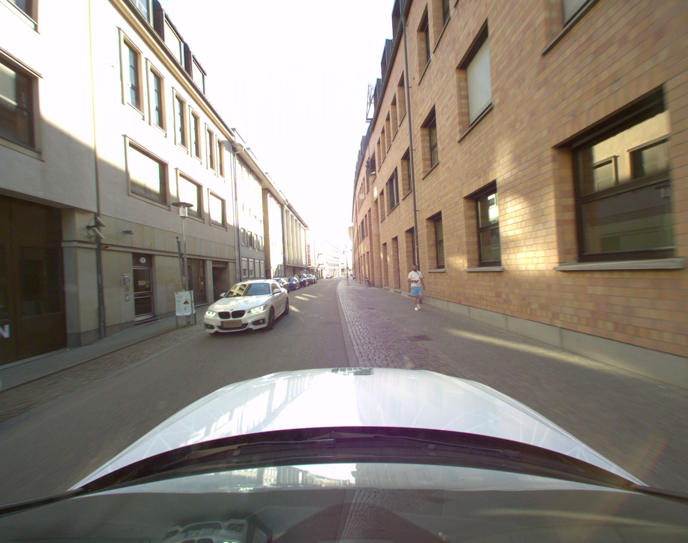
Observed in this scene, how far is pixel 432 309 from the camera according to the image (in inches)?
373

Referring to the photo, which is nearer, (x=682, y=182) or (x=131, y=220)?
(x=682, y=182)

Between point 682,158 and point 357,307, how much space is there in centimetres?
939

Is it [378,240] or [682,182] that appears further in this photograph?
[378,240]

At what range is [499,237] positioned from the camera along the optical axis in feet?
19.5

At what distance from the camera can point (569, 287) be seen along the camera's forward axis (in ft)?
14.1

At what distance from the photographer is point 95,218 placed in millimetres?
8124

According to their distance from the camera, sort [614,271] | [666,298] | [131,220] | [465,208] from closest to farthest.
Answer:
1. [666,298]
2. [614,271]
3. [465,208]
4. [131,220]

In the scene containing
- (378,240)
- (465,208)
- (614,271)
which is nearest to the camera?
(614,271)

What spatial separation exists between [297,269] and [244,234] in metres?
27.4

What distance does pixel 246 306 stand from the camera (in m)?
6.98

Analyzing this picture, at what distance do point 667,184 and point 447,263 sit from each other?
5.83 m

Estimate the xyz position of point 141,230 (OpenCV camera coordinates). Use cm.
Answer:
(-830, -158, 1028)

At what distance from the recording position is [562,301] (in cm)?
444

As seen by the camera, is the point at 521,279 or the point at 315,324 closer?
the point at 521,279

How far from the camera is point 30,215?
692cm

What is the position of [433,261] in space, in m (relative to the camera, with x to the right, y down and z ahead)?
(3.46, -0.33, 10.50)

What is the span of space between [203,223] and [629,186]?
674 inches

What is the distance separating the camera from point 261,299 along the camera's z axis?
24.2ft

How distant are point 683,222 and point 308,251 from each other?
56317 mm

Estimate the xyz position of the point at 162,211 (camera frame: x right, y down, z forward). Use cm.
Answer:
(-842, -260, 1160)

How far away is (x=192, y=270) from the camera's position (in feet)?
45.9

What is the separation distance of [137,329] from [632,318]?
42.0 feet
